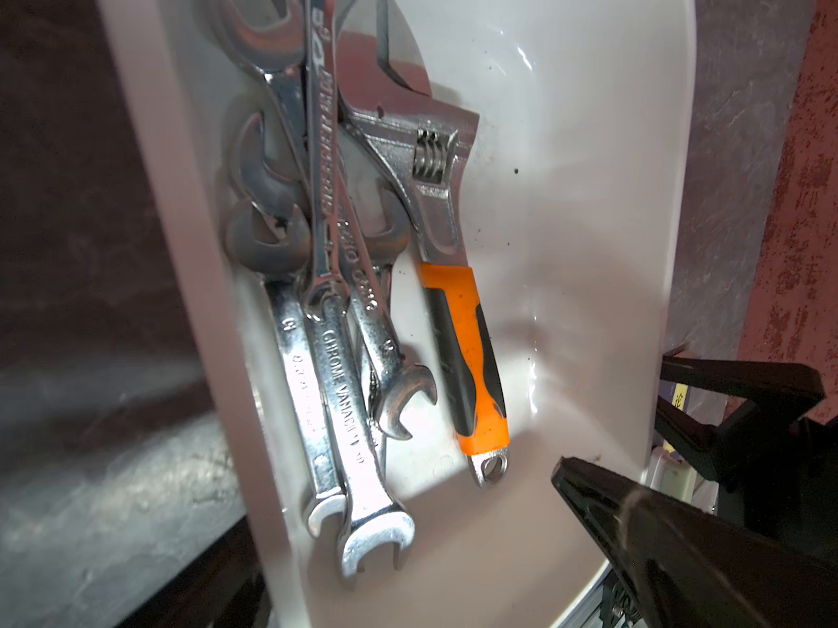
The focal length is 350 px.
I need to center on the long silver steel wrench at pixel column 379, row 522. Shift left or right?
In the photo, the long silver steel wrench at pixel column 379, row 522 is found to the left of the gripper.
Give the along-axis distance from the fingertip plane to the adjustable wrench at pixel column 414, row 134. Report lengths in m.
Projected onto the approach axis, the distance from the fingertips to the adjustable wrench at pixel column 414, row 134 comes to 0.075 metres.
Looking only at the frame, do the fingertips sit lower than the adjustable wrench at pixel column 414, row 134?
Yes.
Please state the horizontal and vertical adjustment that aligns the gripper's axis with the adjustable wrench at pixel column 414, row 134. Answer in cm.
The alignment correction needed for the adjustable wrench at pixel column 414, row 134 in the tool frame is 1.5 centimetres to the left and 8.4 centimetres up.
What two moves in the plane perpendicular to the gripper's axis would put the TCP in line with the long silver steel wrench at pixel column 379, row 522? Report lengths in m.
The sideways and vertical offset from the gripper's axis to the long silver steel wrench at pixel column 379, row 522 is 0.031 metres to the left and 0.047 metres down.
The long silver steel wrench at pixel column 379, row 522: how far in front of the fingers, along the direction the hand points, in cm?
The fingertips would draw level with the long silver steel wrench at pixel column 379, row 522 after a forward move of 2.9 centimetres.
